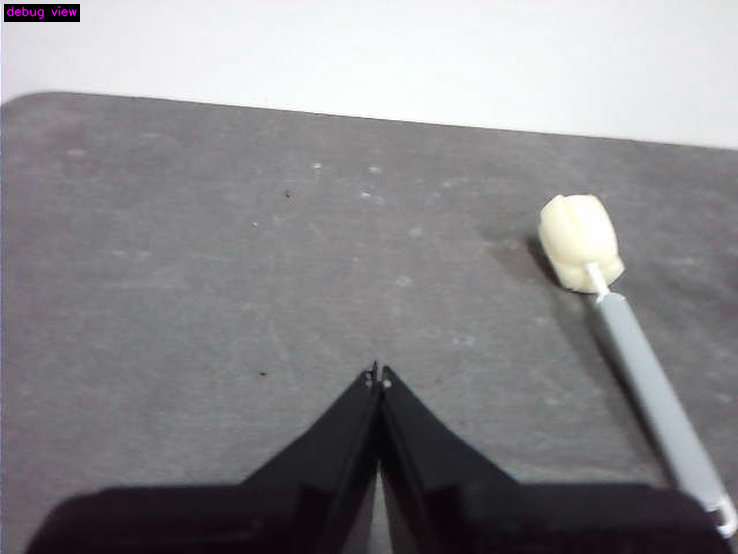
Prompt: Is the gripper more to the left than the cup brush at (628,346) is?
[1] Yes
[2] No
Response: 1

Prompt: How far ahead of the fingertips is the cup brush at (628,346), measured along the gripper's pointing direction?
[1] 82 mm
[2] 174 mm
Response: 2

